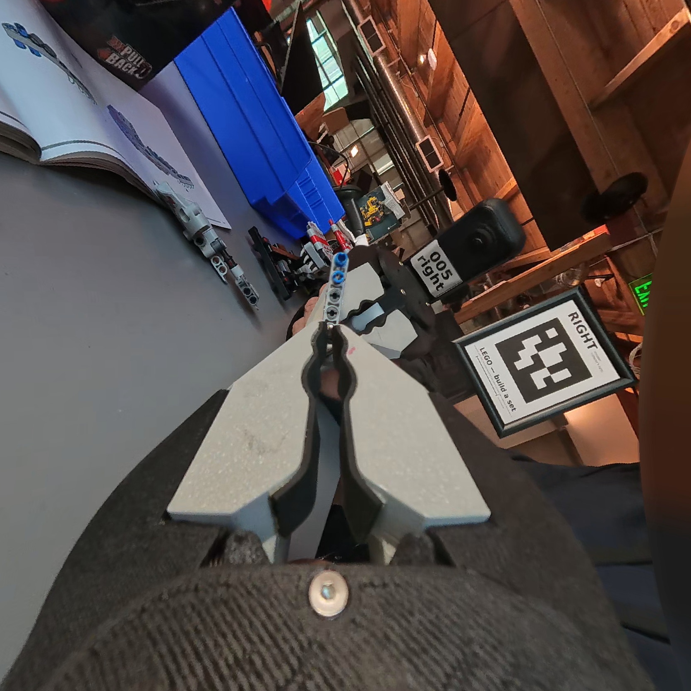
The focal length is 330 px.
**Is the distance from the camera to the point at [553, 62] smaller than the distance from the camera to the point at [340, 690]? Return a boolean.**
False

**Figure out the depth difference between the point at [606, 371] and the closer point at [53, 14]
Reply in plain English.**
The gap is 54.2 cm.

**How far away does the point at [209, 671] sit from the point where this was shot? Reply in plain English.**
Its depth is about 4.0 cm.

**How far away from the viewer does the point at [574, 35] sit? Reply in plain English.**
It's roughly 335.5 cm from the lens.

**The point at [466, 512] from the point at [53, 14], distance? Reply in plain English.**
That's roughly 35.1 cm.

**Range to the point at [466, 512]? Reply in plain English.**
Roughly 6.5 cm from the viewpoint.

**What's the as-the-crow-flies distance from the point at [340, 690] to the point at [209, 671]? Reply in plain English.**
Best guess: 1.7 cm.

